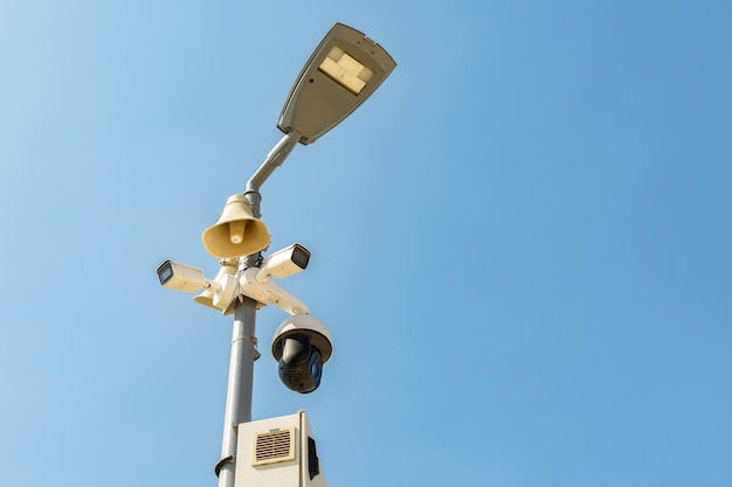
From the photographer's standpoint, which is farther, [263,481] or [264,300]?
[264,300]

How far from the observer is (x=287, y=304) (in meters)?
5.07

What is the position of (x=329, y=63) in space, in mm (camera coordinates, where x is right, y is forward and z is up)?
(-242, 5562, 1185)

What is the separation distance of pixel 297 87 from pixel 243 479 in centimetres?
268

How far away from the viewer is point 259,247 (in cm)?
504

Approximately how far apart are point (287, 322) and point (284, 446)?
0.90 metres

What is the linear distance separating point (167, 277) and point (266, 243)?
0.60 metres

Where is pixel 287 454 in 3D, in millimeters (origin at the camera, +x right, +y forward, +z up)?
(-392, 4203, -1052)

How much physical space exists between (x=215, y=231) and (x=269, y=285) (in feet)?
1.53

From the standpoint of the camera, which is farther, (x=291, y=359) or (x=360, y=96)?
(x=360, y=96)

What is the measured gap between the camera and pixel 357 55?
5535mm

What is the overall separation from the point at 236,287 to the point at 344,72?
1.66m

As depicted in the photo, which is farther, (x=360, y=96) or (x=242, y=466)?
(x=360, y=96)

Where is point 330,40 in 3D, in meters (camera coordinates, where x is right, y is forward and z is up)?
(-0.23, 5.44, 1.31)

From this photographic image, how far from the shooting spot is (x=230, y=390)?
460 cm

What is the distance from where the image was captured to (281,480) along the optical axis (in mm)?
4121

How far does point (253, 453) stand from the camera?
4.23m

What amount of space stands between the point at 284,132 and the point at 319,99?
326 mm

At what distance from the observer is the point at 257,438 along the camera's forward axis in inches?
168

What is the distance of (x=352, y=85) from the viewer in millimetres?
5707

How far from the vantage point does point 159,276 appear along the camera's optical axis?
500 centimetres
